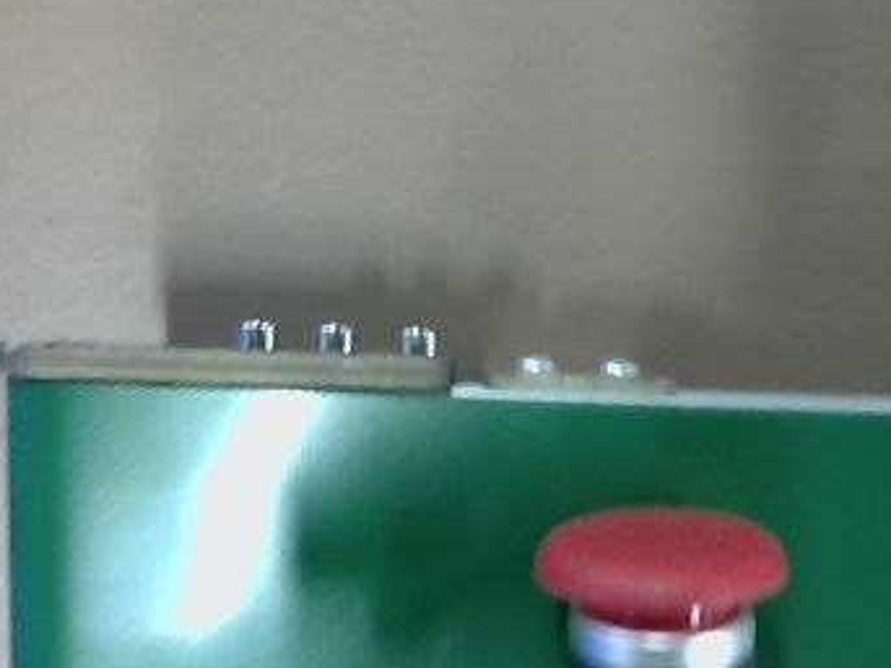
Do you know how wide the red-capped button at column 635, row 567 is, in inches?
0.8 in
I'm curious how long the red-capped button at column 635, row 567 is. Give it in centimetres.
4.3 cm
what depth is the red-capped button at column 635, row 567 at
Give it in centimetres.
20.4 cm
